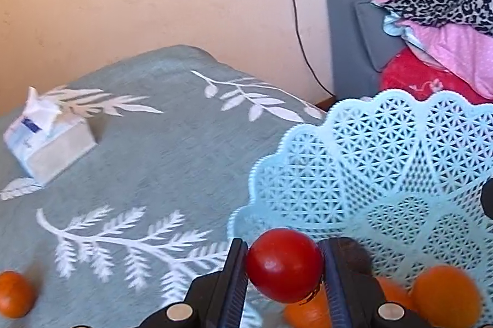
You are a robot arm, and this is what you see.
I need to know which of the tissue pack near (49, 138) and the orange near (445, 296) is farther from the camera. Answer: The tissue pack
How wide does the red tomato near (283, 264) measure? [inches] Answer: Roughly 1.0 inches
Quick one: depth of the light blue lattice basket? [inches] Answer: Roughly 9.9 inches
